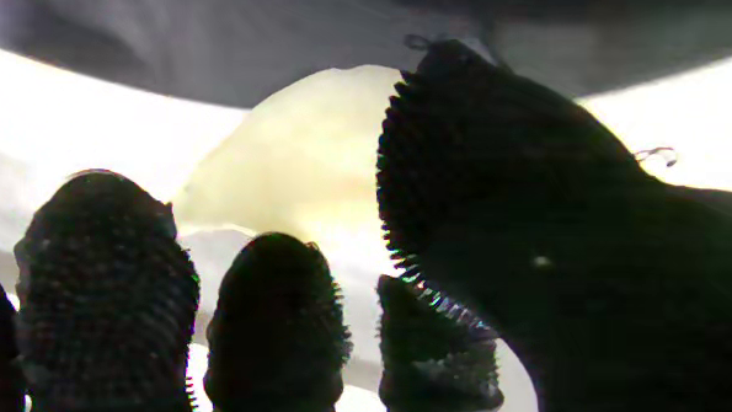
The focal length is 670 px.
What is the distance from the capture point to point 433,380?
4.48 inches

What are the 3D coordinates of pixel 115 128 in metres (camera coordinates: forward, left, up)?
(0.314, 0.119, 0.036)

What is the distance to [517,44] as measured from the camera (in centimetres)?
15.3

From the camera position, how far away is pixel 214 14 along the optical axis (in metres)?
0.17

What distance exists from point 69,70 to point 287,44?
0.188 feet

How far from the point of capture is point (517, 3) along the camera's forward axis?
15.4cm

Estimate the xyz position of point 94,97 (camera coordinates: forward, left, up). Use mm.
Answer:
(281, 115, 45)

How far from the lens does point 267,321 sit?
0.11m

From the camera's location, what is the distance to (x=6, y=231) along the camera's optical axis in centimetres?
36.0

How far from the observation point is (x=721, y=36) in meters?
0.13

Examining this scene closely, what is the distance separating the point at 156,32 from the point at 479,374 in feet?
0.39

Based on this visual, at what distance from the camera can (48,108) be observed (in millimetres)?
302

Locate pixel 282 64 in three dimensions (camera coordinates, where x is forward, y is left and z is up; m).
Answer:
(0.175, 0.022, 0.035)

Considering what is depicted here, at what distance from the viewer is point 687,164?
0.26 m
